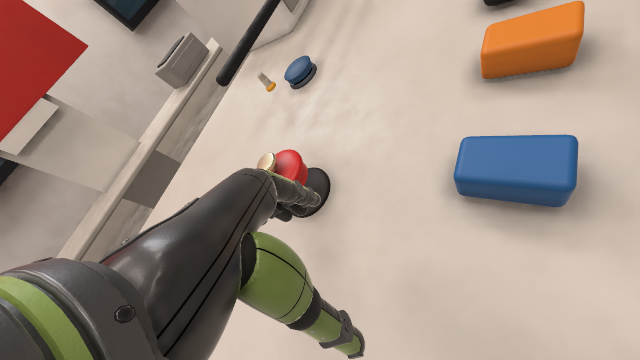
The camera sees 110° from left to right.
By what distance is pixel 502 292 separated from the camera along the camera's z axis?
26.0 centimetres

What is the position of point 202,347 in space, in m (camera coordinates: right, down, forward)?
(-0.035, 0.049, 0.067)

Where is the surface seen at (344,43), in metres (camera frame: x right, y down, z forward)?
(0.078, -0.434, 0.721)

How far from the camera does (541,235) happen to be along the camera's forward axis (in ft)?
0.866

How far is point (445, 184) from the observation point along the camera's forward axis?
350 millimetres

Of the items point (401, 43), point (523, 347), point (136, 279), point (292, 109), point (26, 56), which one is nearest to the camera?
point (136, 279)

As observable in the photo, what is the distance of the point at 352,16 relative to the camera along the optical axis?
0.775 meters

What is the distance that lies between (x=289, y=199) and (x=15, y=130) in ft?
6.902

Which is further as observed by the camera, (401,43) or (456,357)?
(401,43)

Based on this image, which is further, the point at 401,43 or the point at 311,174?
the point at 401,43

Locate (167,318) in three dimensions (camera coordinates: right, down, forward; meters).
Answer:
(-0.040, 0.036, 0.059)

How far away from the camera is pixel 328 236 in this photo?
0.424 m

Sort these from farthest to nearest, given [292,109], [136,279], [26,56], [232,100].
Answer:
[26,56]
[232,100]
[292,109]
[136,279]

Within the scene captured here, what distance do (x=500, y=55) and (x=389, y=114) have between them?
19.2 centimetres

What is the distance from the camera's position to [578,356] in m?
0.212

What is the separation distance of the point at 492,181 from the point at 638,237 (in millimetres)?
132

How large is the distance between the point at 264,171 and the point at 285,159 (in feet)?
0.969

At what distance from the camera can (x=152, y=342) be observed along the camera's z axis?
5.5 cm

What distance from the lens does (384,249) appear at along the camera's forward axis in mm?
356

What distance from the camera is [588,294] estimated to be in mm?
226

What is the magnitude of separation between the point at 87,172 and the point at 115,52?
2787 millimetres

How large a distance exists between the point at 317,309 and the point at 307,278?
0.018 m

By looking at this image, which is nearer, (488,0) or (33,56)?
(488,0)
